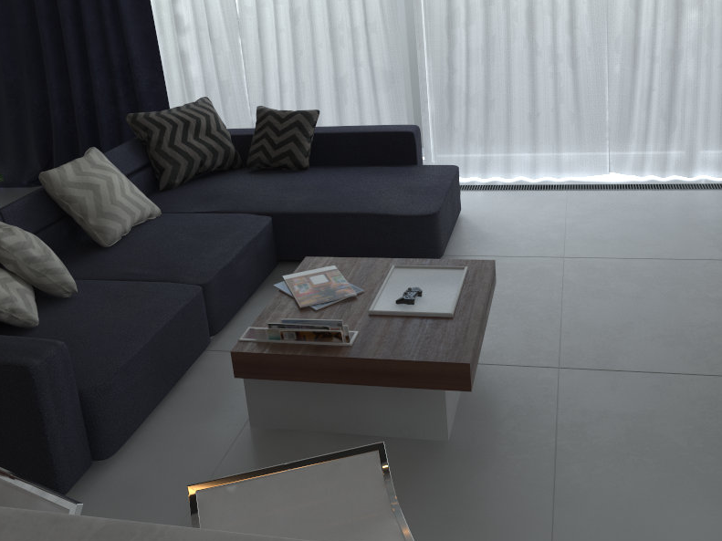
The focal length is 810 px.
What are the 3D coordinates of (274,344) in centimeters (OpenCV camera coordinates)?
(-29, 24, 277)

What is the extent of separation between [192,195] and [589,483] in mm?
2739

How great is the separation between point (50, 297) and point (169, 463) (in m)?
0.99

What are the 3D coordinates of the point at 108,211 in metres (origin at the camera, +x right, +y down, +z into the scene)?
(-1.20, -0.28, 3.83)

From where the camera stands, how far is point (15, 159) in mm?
6133

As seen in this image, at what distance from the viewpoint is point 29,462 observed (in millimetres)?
2605

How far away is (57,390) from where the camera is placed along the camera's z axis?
256 cm

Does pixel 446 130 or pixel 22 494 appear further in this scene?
pixel 446 130

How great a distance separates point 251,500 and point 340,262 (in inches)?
74.2

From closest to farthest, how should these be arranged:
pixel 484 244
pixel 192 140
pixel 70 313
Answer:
pixel 70 313 → pixel 484 244 → pixel 192 140

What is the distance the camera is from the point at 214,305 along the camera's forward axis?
351 cm

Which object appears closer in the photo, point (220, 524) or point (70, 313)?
point (220, 524)

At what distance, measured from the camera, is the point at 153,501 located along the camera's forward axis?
2.63 meters

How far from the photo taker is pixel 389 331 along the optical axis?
2.77 metres

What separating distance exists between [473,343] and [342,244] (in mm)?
1586

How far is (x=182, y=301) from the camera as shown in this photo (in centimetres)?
325

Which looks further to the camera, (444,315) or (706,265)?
(706,265)

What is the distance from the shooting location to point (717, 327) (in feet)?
10.7

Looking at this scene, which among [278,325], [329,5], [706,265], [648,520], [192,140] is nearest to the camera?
[648,520]

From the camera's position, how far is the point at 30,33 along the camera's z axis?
5.67 m

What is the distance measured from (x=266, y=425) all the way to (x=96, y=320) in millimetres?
777

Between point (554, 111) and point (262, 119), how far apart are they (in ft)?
5.99

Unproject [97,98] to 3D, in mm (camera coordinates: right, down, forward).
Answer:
(-1885, -1229, 5684)
